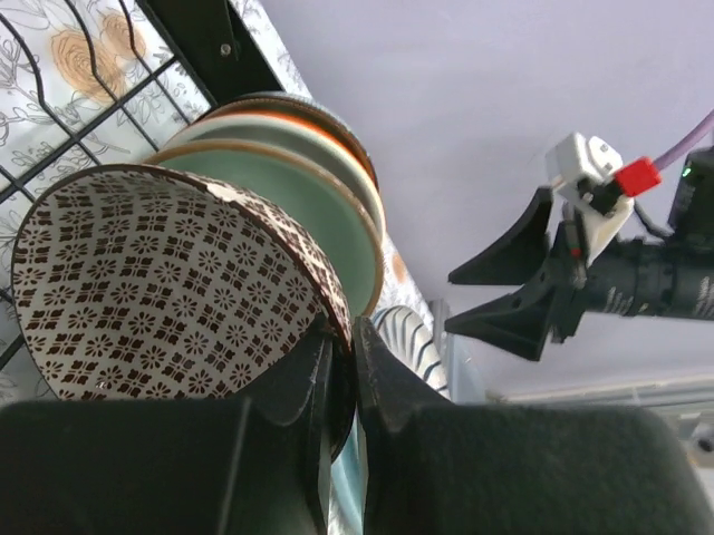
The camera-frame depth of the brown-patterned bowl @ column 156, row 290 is 168 millimetres.
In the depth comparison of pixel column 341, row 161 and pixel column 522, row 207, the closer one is pixel column 341, row 161.
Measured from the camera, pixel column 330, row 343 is 117 millimetres away.
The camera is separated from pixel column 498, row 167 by 531 millimetres.
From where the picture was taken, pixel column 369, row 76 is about 482 millimetres away.
